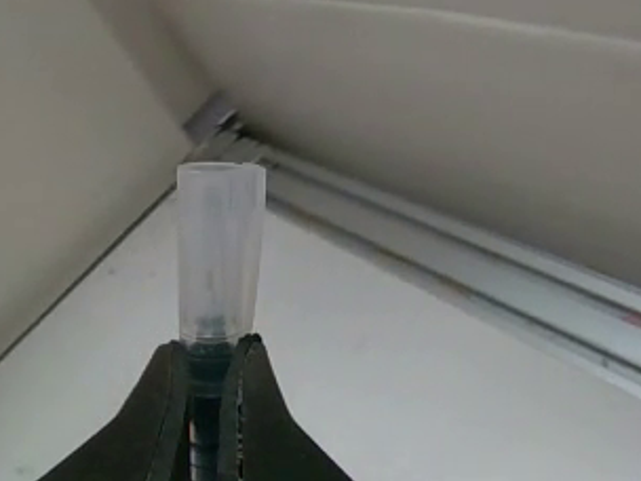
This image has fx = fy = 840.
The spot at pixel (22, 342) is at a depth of 66.3 centimetres.
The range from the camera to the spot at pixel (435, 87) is 49.0 centimetres.
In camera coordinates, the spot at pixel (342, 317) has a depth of 53.4 centimetres.
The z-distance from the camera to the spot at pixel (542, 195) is 49.4 centimetres.
